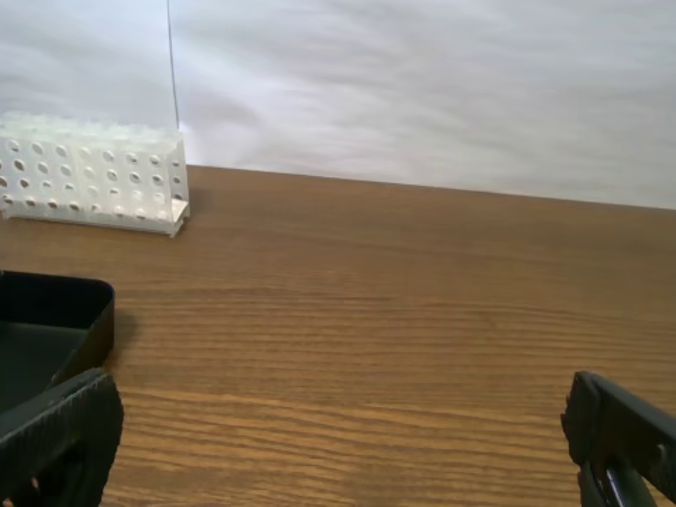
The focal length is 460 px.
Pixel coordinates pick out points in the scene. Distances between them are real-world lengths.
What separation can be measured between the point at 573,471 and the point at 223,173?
1.651ft

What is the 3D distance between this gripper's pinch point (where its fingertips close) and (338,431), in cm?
21.1

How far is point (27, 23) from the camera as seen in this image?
0.534 m

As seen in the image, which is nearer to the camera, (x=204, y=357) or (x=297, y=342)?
(x=204, y=357)

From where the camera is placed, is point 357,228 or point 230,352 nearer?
point 230,352

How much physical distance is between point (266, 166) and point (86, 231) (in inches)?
9.68

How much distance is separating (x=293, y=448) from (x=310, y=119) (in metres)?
0.429

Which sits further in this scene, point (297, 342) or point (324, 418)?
point (297, 342)

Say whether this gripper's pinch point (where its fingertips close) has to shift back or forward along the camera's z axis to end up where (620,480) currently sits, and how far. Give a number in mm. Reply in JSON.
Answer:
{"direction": "back", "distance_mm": 17}

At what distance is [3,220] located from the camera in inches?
18.38

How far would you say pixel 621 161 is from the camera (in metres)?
0.623

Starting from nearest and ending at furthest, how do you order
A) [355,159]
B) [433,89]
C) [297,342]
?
1. [297,342]
2. [433,89]
3. [355,159]

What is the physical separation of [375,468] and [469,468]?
0.192 feet

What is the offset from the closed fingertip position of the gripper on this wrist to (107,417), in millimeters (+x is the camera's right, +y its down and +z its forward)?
(-49, 3, -4)

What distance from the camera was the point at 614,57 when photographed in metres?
0.551

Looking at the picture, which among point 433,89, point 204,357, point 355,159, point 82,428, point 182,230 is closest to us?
point 82,428

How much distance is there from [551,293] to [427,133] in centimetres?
26.7

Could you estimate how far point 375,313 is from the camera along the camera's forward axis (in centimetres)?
39.8

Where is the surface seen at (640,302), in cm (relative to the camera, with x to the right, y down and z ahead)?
(30.1, 4.8, 45.3)

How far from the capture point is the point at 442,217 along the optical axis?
1.855 feet

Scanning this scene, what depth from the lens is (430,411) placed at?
31.4cm

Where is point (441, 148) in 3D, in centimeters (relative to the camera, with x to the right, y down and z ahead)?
(13.8, -14.0, 61.5)

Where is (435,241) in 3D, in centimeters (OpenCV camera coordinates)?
(11.0, -1.3, 51.7)

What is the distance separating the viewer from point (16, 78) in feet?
1.859

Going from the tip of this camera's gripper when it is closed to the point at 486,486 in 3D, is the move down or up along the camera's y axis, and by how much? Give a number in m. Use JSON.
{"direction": "down", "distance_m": 0.107}

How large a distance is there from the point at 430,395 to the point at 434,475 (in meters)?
0.063

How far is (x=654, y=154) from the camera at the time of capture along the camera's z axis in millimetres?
616
